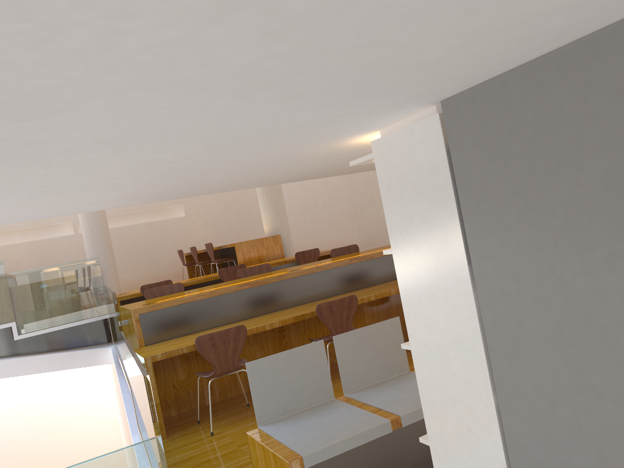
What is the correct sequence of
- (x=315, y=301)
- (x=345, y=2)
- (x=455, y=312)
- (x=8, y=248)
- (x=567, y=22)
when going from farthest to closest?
(x=8, y=248)
(x=315, y=301)
(x=455, y=312)
(x=567, y=22)
(x=345, y=2)

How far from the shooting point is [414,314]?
1.76m

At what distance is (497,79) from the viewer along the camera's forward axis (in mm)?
1302

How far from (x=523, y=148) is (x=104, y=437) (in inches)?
433

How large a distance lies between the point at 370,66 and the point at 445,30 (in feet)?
0.55

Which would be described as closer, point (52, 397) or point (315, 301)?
point (315, 301)

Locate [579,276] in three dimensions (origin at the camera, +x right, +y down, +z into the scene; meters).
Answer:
(0.59, 0.09, 1.20)

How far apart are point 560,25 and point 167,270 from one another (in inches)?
427

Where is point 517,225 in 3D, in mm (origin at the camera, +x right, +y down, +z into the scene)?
(504, -22, 1325)

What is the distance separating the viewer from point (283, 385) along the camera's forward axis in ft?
9.26

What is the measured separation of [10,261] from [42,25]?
1074 cm

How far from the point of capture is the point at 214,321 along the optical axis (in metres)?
4.65

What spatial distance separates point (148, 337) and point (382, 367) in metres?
2.16

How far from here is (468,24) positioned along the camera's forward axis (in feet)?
2.88

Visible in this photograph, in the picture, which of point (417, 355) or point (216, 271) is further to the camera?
point (216, 271)

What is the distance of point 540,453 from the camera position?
139cm

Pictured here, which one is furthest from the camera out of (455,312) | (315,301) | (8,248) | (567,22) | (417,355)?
(8,248)

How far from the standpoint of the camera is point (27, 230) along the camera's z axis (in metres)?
10.3

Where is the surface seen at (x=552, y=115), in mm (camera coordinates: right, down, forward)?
(528, -261, 1188)

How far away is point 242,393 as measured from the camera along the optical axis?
466 cm

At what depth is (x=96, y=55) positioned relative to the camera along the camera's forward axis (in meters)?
0.71

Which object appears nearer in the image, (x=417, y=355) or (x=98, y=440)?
(x=417, y=355)

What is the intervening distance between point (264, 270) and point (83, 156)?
457 cm
